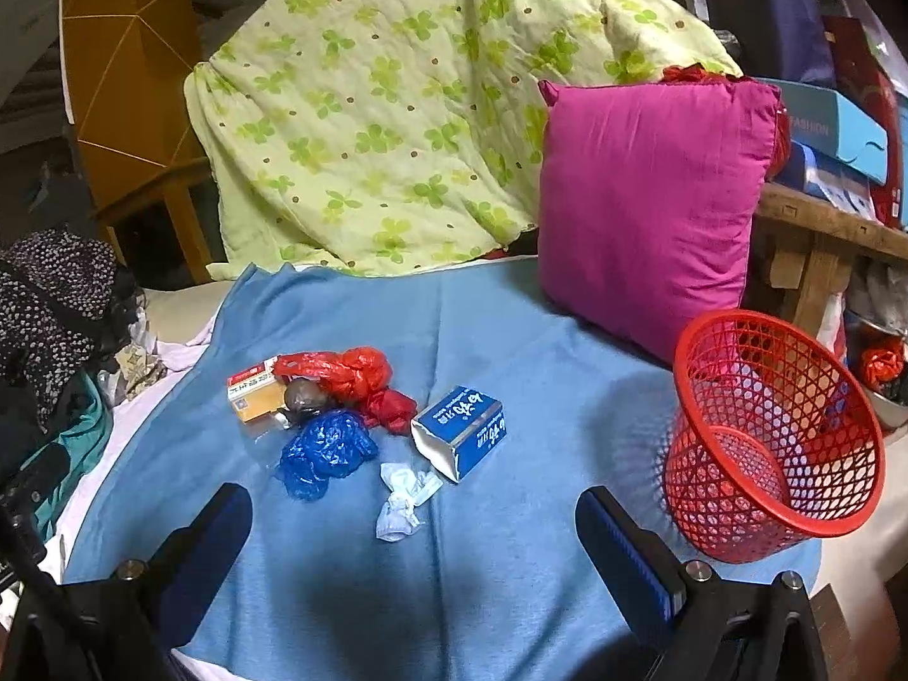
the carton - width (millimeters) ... 93
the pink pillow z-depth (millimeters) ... 346
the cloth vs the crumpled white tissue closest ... cloth
